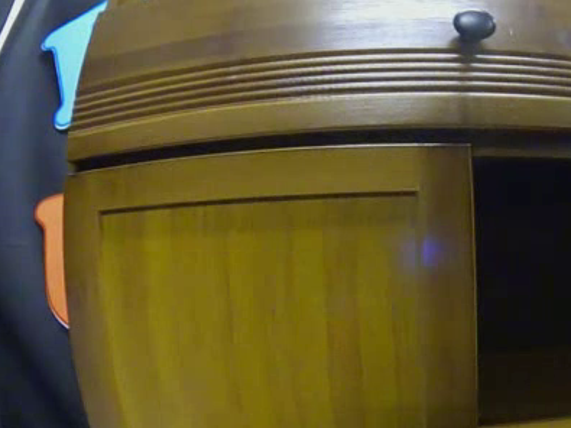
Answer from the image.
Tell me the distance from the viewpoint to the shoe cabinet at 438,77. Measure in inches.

Depth: 10.1 in.

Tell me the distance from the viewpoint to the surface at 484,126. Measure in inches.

Depth: 9.7 in.

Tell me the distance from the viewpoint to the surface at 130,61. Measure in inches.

Depth: 11.8 in.

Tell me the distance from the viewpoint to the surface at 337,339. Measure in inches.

Depth: 10.1 in.

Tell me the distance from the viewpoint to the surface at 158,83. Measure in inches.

Depth: 11.4 in.

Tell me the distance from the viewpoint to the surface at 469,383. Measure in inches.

Depth: 9.4 in.

